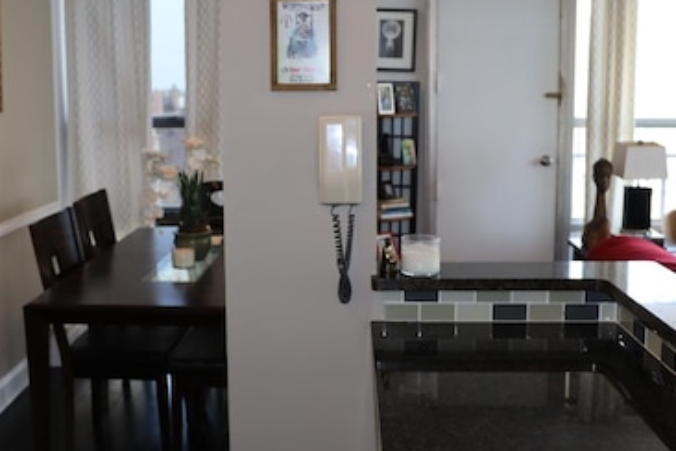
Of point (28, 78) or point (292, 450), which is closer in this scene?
point (292, 450)

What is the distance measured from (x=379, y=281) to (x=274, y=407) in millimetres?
447

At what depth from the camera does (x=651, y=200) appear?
15.5ft

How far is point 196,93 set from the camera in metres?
4.57

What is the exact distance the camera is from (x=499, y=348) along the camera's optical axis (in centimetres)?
179

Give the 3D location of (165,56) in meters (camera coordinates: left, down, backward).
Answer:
(1.04, -1.02, -4.63)

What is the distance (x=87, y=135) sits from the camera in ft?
15.1

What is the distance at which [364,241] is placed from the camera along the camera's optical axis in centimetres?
198

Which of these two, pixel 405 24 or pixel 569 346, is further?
pixel 405 24

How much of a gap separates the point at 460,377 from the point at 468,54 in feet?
11.6

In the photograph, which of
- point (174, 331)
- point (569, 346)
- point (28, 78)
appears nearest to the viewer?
point (569, 346)

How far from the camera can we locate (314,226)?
1.97m

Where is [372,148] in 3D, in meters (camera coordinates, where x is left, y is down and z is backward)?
(-0.08, -0.19, -1.97)

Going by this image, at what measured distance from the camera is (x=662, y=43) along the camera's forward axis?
5010 millimetres

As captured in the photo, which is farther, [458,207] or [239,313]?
[458,207]

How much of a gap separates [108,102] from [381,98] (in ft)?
5.43

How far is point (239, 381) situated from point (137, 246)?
182 centimetres

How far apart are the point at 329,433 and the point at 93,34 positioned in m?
3.30

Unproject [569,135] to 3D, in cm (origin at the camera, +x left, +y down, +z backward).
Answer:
(-144, -56, -494)

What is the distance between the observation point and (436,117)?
4.93 metres

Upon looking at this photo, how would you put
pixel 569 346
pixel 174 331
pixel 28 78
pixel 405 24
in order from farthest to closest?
pixel 405 24
pixel 28 78
pixel 174 331
pixel 569 346

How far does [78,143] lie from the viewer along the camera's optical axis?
15.1 ft

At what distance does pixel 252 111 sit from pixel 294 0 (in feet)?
0.95
